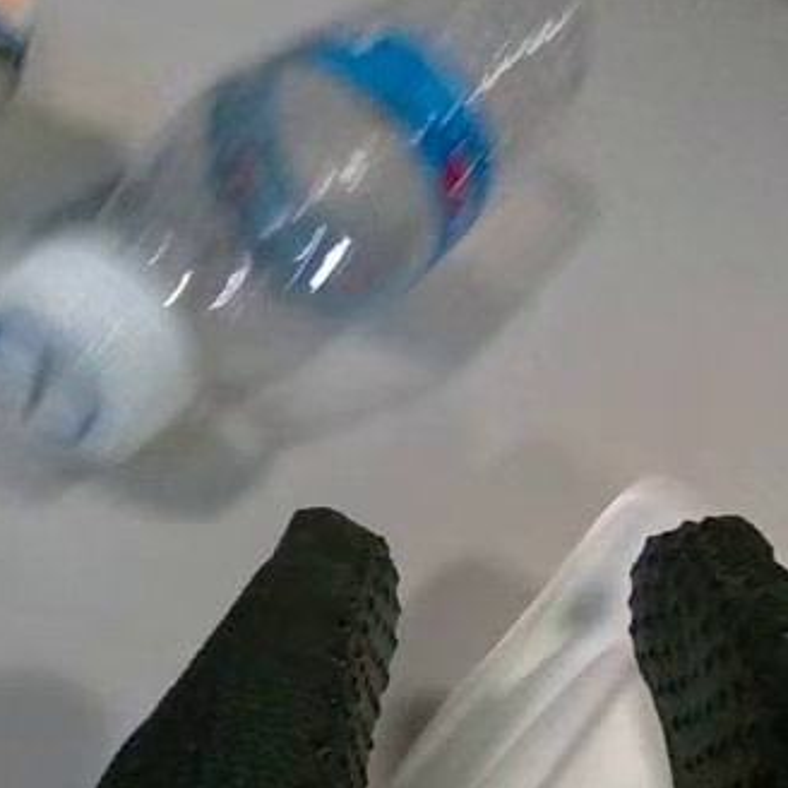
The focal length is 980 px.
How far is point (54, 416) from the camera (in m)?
0.15
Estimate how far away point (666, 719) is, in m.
0.09
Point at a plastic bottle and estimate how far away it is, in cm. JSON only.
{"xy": [320, 178], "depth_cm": 16.8}
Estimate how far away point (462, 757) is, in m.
0.15
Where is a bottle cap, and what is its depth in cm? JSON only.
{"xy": [87, 363], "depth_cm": 14.4}
